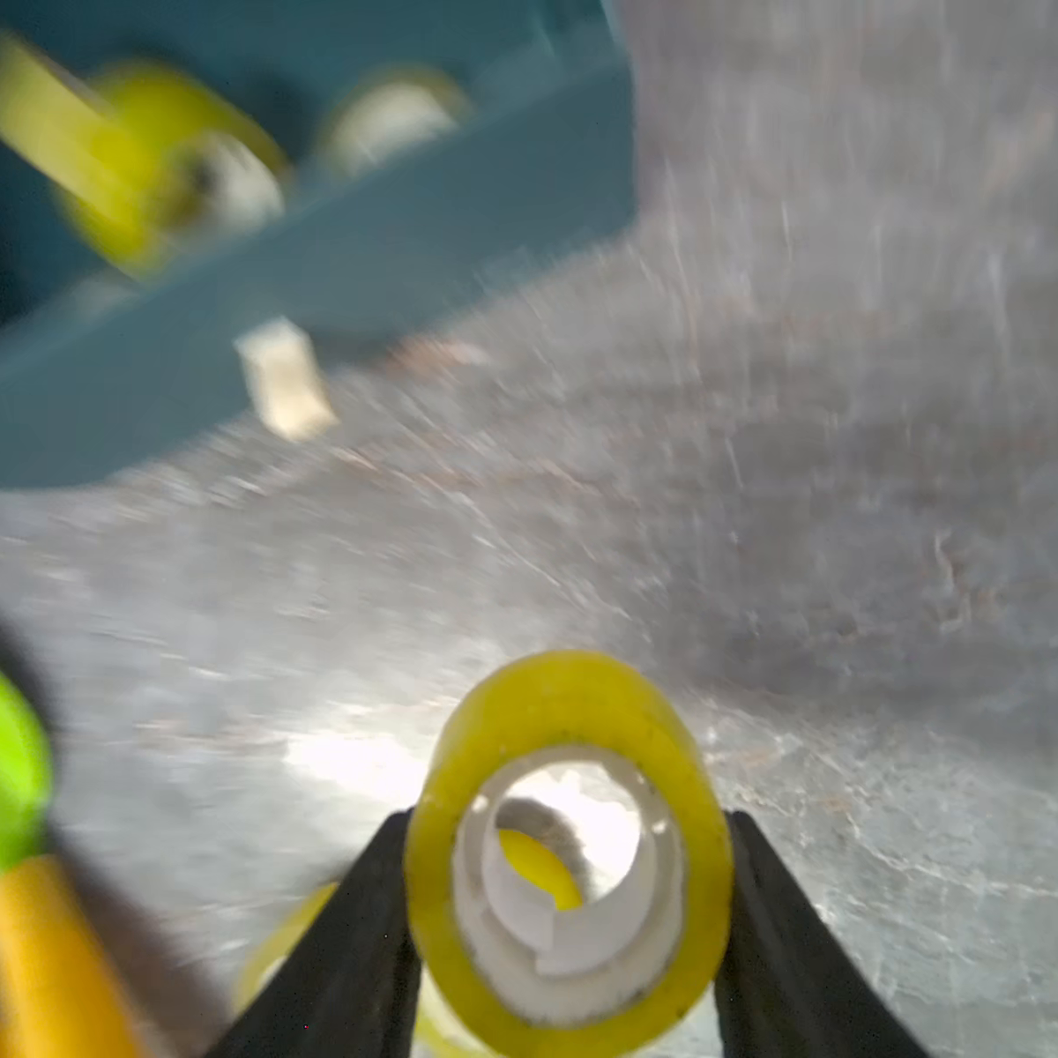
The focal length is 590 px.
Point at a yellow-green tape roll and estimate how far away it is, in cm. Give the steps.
Position in the image: (540, 1004)
Edges: (406, 854), (730, 854)
Apparent size = 730 - 406 = 324 px
Real size ≈ 3.9 cm
Distance = focal length * real size / apparent size = 590 * 3.9 / 324 = 7.1 cm
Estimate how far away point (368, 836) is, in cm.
17.6
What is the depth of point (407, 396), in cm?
17.6
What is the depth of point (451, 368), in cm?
17.4
